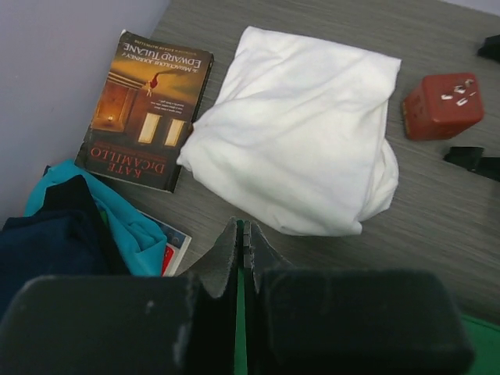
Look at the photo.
Prompt: Would moving right or moving left take the gripper toward the red block @ [443, 107]?
Response: right

Prompt: Gripper needs to line up with the brown book. Right or left?
Response: left

